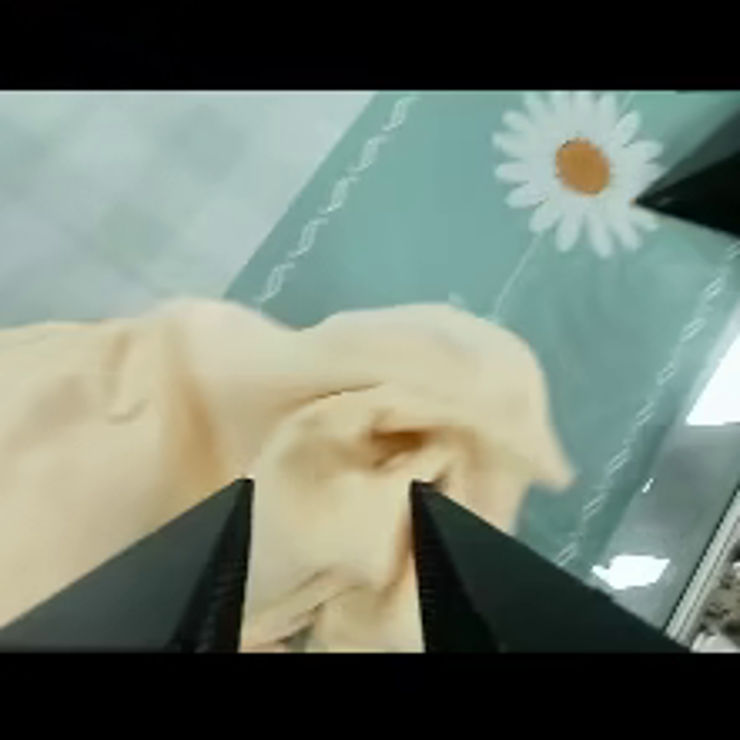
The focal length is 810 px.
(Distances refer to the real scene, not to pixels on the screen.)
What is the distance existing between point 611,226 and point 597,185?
27mm

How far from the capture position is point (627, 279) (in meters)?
0.514

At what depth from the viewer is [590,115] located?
524mm

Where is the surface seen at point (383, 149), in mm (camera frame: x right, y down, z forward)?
(8, -132, 484)

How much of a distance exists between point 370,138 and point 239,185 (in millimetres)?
85

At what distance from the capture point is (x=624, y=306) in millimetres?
511

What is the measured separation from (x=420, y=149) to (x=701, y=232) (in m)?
0.196

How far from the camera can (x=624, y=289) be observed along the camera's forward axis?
51.2 centimetres

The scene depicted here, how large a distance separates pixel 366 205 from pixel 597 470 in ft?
0.689

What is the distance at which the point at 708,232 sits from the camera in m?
0.534

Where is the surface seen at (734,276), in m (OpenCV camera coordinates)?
(0.238, -0.061, 0.534)

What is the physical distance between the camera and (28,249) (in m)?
0.425

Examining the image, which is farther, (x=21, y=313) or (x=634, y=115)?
(x=634, y=115)

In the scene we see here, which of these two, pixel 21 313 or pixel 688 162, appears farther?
pixel 688 162

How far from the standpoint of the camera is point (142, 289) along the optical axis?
1.433 feet

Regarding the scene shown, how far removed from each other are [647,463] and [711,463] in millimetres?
44

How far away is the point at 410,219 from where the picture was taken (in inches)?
18.98

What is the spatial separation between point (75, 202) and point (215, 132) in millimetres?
89

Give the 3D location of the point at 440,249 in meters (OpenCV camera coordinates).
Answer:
(0.042, -0.072, 0.484)

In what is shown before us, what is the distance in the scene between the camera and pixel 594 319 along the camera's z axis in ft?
1.654
